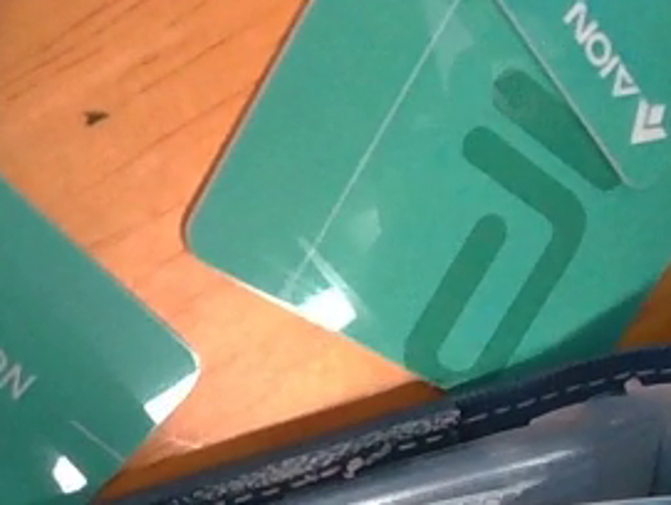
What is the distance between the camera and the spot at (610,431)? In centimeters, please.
10.5 cm
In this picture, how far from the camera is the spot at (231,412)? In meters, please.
0.093 m
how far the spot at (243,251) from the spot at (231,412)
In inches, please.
0.6 in
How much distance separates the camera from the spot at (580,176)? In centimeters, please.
10.5 cm
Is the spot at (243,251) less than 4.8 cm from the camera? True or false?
false
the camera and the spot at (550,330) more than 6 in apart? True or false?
false
